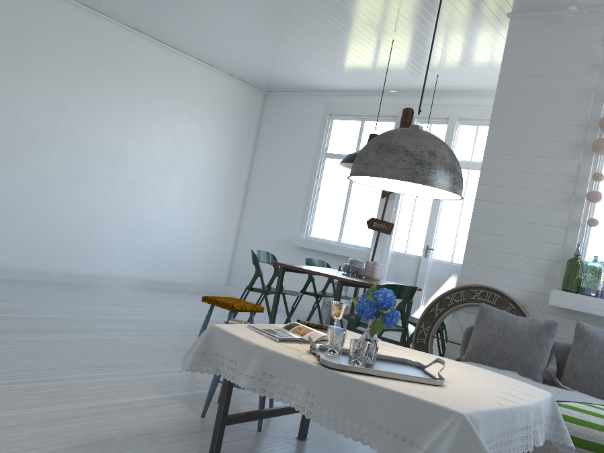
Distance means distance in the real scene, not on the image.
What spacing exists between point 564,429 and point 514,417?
0.68 meters

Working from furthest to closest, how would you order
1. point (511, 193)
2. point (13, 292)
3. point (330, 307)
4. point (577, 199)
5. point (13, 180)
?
1. point (330, 307)
2. point (13, 180)
3. point (13, 292)
4. point (511, 193)
5. point (577, 199)

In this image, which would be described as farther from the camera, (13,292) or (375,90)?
(375,90)

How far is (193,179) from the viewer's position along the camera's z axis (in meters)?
9.71

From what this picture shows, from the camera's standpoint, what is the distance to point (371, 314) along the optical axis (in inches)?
117

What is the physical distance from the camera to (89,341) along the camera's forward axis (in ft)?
16.8

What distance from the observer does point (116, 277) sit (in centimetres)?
880

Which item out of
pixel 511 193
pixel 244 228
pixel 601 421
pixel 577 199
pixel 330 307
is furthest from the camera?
pixel 244 228

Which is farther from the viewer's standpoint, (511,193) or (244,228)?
(244,228)

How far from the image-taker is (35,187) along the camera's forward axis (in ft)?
25.2

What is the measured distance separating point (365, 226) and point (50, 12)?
5193 mm

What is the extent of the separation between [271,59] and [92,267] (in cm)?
393

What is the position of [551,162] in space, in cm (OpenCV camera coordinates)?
(218, -55, 521)

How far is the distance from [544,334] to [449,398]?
243cm

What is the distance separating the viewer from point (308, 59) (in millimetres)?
8261

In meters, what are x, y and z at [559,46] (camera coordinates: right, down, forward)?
(2.29, -1.60, 5.31)

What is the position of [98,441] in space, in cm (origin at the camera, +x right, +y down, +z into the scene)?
(-105, 111, 306)

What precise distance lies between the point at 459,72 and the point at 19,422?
20.8 feet

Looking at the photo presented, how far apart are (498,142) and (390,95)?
150 inches

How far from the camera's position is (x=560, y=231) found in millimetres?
5088

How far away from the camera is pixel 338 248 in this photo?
9.09 m

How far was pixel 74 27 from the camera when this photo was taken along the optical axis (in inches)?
307

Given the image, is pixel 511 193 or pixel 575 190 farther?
pixel 511 193
